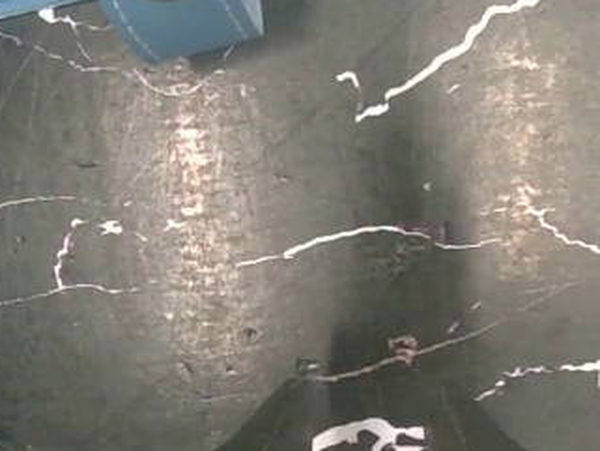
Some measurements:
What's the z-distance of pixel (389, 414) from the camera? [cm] Around 17.1 centimeters
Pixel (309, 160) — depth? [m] Around 0.168 meters
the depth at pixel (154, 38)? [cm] Around 14.6 centimeters
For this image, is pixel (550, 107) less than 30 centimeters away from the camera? Yes
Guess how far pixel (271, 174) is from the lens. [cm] Around 16.9 centimeters
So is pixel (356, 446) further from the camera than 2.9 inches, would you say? Yes
